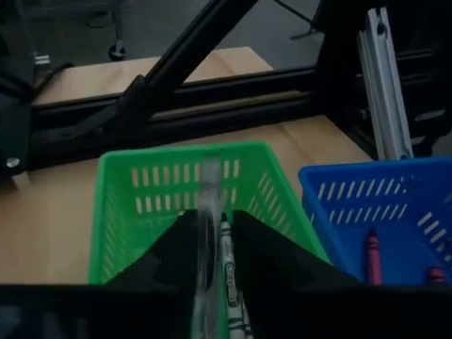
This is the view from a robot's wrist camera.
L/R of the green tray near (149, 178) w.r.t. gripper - Left
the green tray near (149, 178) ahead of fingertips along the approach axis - 9.3 centimetres
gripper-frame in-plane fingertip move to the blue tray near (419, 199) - 14.7 centimetres right, 3.4 centimetres down
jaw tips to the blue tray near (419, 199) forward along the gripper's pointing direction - 9.4 centimetres
